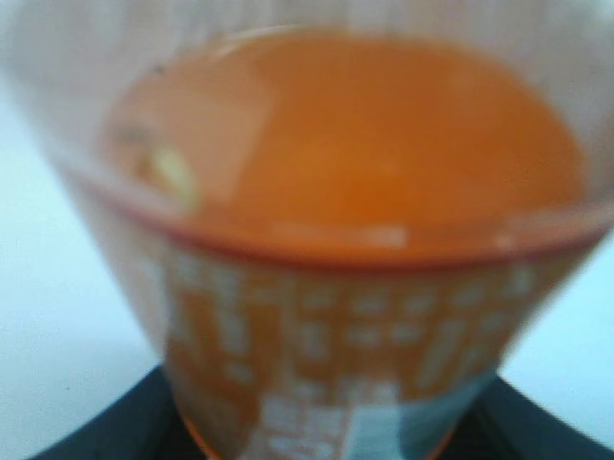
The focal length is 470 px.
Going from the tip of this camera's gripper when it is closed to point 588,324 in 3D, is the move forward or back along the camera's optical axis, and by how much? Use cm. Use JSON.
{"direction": "forward", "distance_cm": 6.9}

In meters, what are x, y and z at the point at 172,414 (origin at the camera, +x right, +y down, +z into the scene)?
(-0.022, 0.033, 0.079)

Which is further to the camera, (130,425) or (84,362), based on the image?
(84,362)

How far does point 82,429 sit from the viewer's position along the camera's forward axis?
2.94 inches

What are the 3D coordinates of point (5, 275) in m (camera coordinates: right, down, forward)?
(-0.132, 0.027, 0.208)

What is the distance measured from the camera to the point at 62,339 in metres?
0.19

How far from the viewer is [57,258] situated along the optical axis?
8.44 inches

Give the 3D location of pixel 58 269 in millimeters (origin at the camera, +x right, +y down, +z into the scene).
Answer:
(-110, 24, 210)

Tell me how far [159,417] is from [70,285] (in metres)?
0.15

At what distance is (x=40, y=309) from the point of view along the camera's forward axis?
0.644 ft

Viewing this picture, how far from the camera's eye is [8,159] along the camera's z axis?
0.26 meters

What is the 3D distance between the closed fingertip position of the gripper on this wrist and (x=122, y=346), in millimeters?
100

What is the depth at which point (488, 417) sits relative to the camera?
3.00 inches

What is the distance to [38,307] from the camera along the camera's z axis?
0.20 metres

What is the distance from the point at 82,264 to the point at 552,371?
0.20m

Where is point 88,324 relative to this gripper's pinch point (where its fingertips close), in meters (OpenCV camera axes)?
(-0.090, 0.009, 0.071)

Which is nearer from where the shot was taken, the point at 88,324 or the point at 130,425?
the point at 130,425

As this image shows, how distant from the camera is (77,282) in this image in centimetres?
20.5

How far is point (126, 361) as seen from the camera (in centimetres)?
18.0

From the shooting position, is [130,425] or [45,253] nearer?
[130,425]

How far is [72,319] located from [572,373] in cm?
19.3

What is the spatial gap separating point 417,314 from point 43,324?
15.8cm
